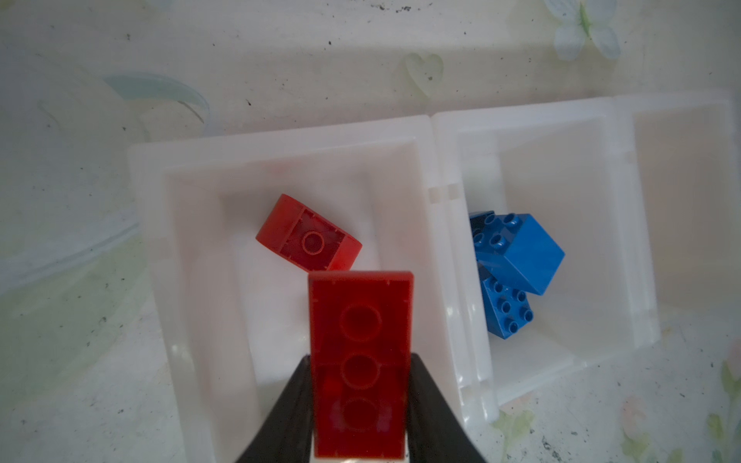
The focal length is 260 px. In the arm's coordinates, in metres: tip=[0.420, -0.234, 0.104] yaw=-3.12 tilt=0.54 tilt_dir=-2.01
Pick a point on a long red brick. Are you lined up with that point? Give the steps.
Long red brick: pixel (359, 305)
Going straight down, the gripper lands at: (362, 371)
Offset right in the image ≈ -0.005 m
Offset up in the image ≈ 0.027 m
Image right, in the arm's axes = (cos(yaw), sin(yaw)) = (cos(-3.12), sin(-3.12)) = (-1.000, -0.022)
Image up, in the arm's axes = (-sin(yaw), cos(yaw)) = (0.022, -1.000)
Move = offset right × image right + offset up × image up = -0.005 × (-1.000, -0.022) + 0.027 × (0.022, -1.000) = (0.006, -0.027) m
Target = tip + move = (0.420, -0.234) + (0.006, -0.027) = (0.426, -0.261) m
Distance to move = √(0.006² + (-0.027)²) = 0.028 m
Lined up (within 0.02 m)? 0.028 ≥ 0.02, so no
